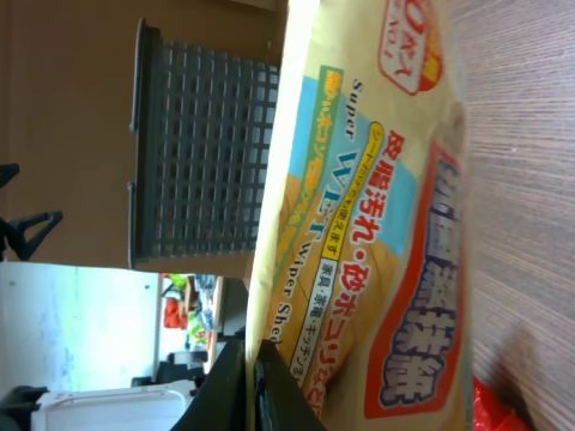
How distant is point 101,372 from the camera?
8.946ft

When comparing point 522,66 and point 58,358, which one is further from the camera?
point 58,358

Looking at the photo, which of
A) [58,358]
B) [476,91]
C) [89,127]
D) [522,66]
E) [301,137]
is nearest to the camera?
[301,137]

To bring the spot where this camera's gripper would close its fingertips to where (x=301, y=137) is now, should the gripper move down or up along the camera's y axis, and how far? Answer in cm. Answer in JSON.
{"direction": "up", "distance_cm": 5.3}

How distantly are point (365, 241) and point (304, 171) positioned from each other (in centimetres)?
2.5

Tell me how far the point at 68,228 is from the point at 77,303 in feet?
6.75

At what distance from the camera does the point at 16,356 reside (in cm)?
251.2

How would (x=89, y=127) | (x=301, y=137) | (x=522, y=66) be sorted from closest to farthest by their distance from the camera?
(x=301, y=137)
(x=522, y=66)
(x=89, y=127)

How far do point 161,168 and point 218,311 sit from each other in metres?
1.66

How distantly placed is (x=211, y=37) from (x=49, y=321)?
8.212 feet

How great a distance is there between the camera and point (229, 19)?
899mm

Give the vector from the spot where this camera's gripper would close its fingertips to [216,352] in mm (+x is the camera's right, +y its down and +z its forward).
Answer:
(-411, 769, 2152)

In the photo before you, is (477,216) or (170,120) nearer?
(477,216)

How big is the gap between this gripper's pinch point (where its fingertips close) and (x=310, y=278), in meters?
0.02

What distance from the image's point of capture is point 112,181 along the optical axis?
35.03 inches

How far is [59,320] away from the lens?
2571 millimetres

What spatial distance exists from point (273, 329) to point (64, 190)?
0.93 meters

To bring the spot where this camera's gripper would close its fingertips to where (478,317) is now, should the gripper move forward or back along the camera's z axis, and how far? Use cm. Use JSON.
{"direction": "forward", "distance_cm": 19.2}

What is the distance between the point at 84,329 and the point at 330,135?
3.05 metres

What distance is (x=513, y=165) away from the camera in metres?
0.27

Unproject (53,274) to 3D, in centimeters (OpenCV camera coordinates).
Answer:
(-160.2, 40.7, 250.9)

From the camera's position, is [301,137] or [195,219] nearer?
[301,137]

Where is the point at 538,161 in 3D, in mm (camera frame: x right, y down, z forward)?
(152, -33, 250)

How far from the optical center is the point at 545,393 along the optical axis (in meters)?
0.24

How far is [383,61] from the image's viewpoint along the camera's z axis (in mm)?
100

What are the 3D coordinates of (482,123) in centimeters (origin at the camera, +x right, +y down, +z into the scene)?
(13.9, -6.6, 29.3)

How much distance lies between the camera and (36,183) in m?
0.84
